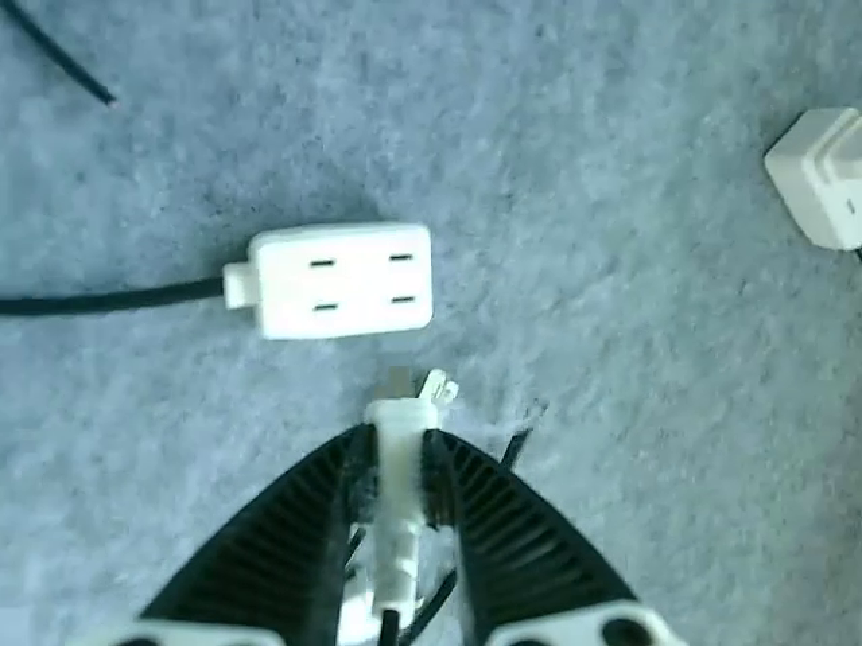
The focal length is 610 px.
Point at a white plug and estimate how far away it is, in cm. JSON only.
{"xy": [327, 281], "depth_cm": 16.6}
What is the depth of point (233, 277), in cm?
16.1
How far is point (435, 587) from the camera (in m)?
0.234
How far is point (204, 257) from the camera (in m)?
0.171
